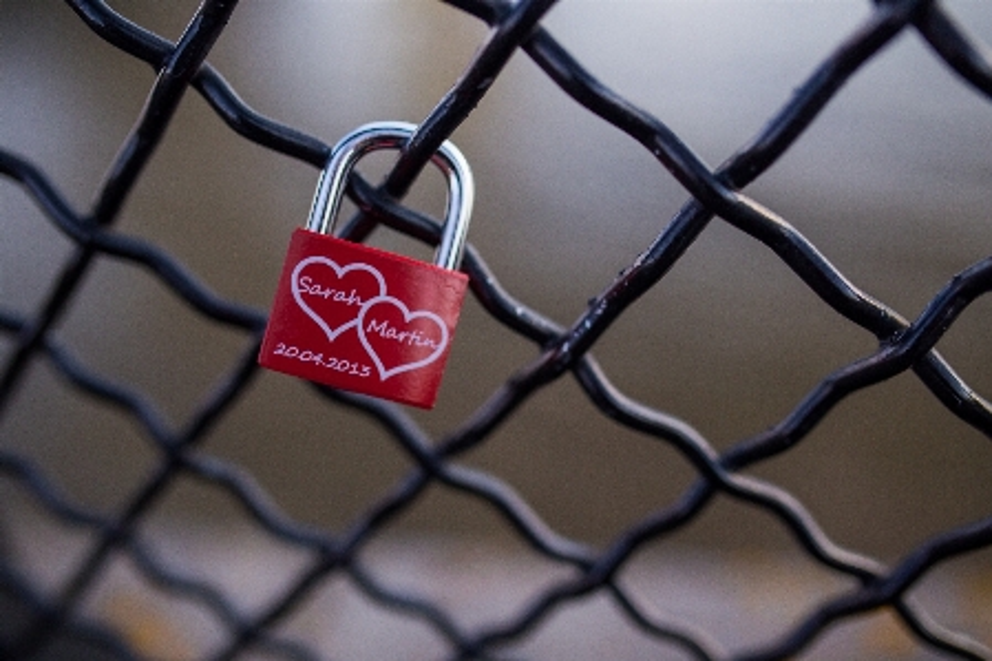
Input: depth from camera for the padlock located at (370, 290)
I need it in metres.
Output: 0.288
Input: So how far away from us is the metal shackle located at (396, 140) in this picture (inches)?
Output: 11.5
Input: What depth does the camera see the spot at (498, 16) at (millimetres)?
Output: 266
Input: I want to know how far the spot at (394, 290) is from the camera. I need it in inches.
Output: 11.3
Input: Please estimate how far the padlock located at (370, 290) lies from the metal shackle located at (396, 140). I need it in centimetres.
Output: 3.7
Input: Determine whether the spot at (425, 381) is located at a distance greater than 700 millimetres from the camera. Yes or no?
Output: no
